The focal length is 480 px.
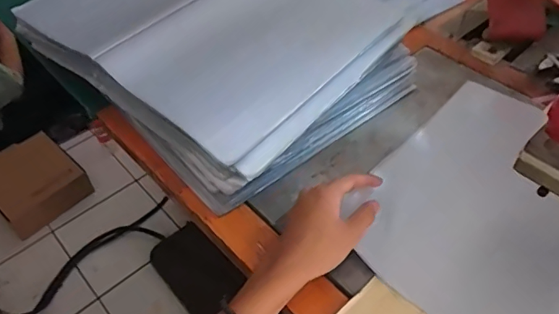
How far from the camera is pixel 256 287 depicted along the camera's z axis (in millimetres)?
442

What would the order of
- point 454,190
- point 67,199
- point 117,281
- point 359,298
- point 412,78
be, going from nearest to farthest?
point 359,298 < point 454,190 < point 412,78 < point 117,281 < point 67,199

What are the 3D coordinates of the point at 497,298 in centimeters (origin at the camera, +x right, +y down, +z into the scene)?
(24.0, 15.6, 53.0)

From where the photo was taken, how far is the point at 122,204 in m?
1.532

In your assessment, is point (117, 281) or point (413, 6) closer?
point (413, 6)

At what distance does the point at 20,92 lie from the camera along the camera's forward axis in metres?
1.543

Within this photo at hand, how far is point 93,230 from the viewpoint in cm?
145.6

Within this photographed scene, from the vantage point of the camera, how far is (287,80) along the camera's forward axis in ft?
1.810

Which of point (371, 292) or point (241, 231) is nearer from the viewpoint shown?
point (371, 292)

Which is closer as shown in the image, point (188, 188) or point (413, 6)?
point (188, 188)

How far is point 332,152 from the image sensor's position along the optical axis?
591mm

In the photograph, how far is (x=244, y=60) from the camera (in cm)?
57.4

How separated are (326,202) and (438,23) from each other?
455 mm

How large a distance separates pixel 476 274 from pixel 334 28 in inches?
13.46

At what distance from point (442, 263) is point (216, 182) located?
280 mm

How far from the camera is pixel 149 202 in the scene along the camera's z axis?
1.521m

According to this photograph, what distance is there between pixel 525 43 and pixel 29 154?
1415 millimetres

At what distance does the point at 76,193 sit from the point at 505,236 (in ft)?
4.379

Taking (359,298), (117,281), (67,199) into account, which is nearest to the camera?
(359,298)

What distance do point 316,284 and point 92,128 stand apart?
4.692 ft

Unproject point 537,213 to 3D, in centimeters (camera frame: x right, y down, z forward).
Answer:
(28.4, 6.2, 52.8)

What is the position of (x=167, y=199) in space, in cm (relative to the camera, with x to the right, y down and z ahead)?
(-35.6, 13.6, 151.8)

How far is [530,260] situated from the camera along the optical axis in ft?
1.719
